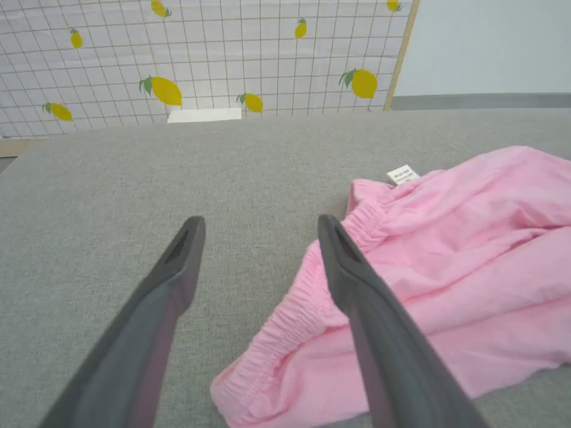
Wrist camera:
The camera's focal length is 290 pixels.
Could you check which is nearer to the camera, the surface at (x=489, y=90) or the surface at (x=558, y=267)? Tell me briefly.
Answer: It's the surface at (x=558, y=267).
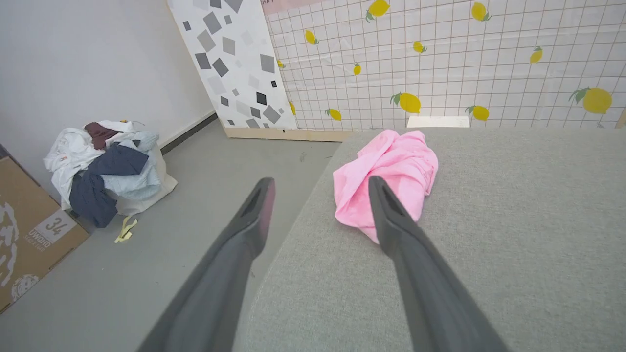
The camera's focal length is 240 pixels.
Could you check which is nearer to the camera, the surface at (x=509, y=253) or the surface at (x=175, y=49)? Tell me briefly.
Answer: It's the surface at (x=509, y=253).
